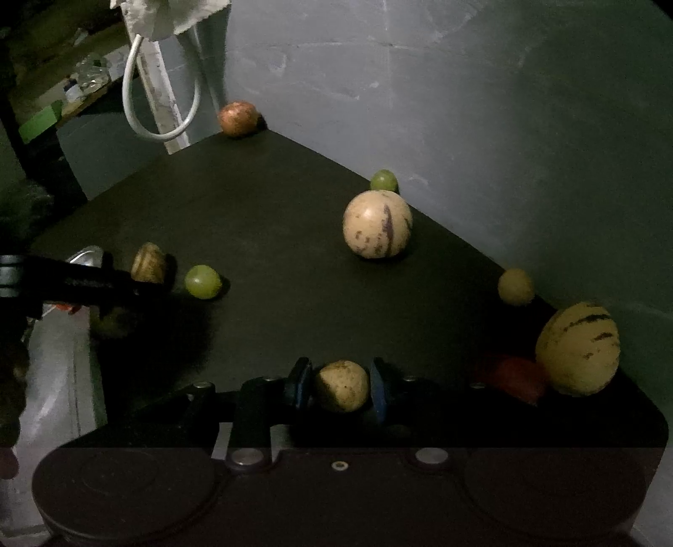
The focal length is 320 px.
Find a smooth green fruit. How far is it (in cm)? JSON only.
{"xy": [202, 280], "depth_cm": 21.6}
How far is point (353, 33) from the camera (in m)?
0.207
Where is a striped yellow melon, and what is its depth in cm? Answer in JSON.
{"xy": [578, 342], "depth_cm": 12.3}
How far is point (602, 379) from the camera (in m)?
0.116
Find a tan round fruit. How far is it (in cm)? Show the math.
Position in the image: (377, 219)
Endpoints: (343, 224), (412, 224)
Size in pixels = 412 - 343 = 69 px
Actual size ≈ 4.8 cm
Distance from the camera = focal length * actual size / size in pixels = 320 * 4.8 / 69 = 22.3 cm
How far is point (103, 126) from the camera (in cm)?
73.6
